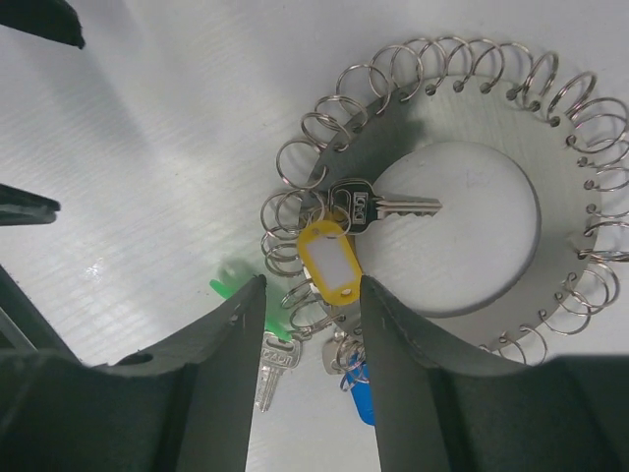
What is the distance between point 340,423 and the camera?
0.222 metres

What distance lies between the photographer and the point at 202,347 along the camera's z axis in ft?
0.268

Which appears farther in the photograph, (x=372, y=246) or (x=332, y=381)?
(x=332, y=381)

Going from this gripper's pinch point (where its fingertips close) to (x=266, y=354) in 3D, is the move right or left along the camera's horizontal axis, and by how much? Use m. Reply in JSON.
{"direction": "left", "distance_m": 0.025}

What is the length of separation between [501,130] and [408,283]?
0.082 metres

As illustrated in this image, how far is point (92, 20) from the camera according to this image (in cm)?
15.9

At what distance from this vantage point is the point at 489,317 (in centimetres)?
19.6

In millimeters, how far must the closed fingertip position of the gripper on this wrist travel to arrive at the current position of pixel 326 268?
28

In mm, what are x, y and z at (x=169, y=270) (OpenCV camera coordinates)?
(-74, 15, 194)

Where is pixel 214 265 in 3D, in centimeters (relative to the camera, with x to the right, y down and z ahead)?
(-5.1, 1.2, 19.2)

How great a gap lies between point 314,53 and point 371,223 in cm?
7.9

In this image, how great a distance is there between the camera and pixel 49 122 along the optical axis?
0.567 ft

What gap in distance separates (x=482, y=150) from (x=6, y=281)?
247mm

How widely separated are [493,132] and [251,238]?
0.396 feet

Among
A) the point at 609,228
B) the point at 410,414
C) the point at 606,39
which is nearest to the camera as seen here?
the point at 410,414

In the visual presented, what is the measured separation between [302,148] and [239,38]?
52mm

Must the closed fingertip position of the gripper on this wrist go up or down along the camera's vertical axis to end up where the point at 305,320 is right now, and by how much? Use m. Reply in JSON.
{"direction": "down", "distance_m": 0.024}

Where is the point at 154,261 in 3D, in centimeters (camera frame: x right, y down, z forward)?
(-8.1, 1.0, 19.3)

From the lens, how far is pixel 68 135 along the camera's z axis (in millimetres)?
174

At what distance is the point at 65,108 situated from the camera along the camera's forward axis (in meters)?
0.171

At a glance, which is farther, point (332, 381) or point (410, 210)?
point (332, 381)

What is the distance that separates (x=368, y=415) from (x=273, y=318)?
0.080 meters

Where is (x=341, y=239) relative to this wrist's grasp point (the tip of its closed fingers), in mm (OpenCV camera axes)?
(13, -18, 22)

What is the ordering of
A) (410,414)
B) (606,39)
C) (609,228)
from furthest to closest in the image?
(609,228) > (606,39) > (410,414)

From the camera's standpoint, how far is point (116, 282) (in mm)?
198

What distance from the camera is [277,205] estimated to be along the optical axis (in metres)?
0.180
